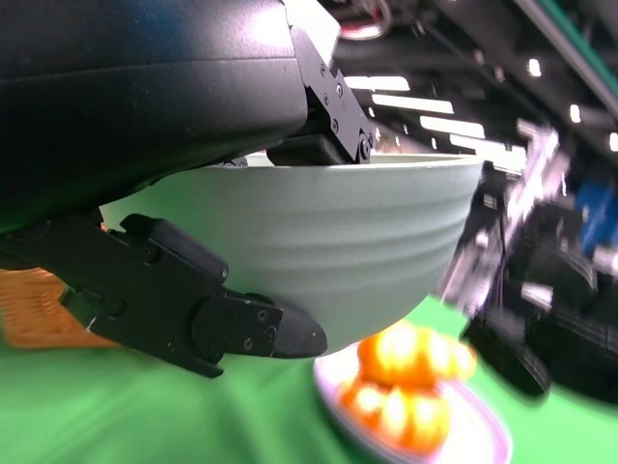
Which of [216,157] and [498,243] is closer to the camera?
[216,157]

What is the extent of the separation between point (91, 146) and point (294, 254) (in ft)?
0.191

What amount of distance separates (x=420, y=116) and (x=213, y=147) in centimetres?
574.6

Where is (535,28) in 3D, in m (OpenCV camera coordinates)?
(2.189, -2.036, 3.734)

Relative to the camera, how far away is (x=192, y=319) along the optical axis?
0.076 metres

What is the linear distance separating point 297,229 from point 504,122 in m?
5.818

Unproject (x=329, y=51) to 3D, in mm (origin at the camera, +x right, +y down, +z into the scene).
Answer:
(84, -1111, 2320)

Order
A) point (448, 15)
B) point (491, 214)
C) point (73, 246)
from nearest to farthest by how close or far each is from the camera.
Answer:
1. point (73, 246)
2. point (491, 214)
3. point (448, 15)

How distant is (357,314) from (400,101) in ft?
18.603

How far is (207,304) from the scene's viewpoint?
77 millimetres

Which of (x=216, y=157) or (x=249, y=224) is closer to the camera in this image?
(x=216, y=157)

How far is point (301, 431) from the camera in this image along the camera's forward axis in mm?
316

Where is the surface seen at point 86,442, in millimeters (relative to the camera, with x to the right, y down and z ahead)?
(-147, 134, 240)

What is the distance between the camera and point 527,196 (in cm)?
222.6

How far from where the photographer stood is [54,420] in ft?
0.808

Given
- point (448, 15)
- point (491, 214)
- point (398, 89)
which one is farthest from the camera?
point (398, 89)

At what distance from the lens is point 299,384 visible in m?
0.380

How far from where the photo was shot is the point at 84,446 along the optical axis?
0.236m

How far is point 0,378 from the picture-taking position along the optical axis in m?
0.265

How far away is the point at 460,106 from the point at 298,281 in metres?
5.690

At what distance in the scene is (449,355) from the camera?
1.095ft

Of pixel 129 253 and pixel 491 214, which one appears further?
pixel 491 214

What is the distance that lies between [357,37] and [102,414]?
4911mm
